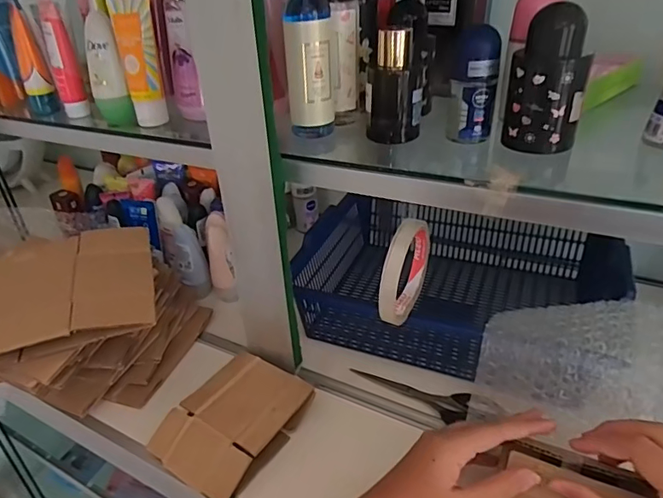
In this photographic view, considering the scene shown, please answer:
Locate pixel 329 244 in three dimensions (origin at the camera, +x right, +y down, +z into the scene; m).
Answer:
(-0.004, -0.006, 0.649)

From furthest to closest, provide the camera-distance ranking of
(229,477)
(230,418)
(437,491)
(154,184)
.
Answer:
(154,184) → (230,418) → (229,477) → (437,491)

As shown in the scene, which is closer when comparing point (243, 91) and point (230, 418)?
point (243, 91)

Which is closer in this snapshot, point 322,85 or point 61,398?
point 322,85

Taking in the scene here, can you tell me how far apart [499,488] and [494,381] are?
0.367ft

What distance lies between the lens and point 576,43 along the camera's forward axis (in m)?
0.36

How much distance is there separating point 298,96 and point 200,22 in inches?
4.22

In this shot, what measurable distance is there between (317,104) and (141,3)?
0.20 m

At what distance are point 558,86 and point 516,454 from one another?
0.27 m

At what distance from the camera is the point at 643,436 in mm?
341

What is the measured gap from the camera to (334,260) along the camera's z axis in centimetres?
66.6

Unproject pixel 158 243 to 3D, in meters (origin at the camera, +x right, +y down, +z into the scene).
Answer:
(-0.248, -0.007, 0.677)

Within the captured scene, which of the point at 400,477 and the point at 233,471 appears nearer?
the point at 400,477

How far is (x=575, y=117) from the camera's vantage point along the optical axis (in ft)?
1.25

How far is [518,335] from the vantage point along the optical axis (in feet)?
1.48

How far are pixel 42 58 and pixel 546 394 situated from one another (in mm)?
662

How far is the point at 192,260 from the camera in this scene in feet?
2.06

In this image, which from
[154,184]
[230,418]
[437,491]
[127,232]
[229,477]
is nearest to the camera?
[437,491]

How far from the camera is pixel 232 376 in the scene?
500mm

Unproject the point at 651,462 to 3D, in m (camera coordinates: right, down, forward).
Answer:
(0.200, 0.134, 0.328)

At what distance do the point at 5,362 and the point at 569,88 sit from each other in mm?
522

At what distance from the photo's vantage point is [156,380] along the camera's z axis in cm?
52.7

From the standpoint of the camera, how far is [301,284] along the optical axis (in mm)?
586
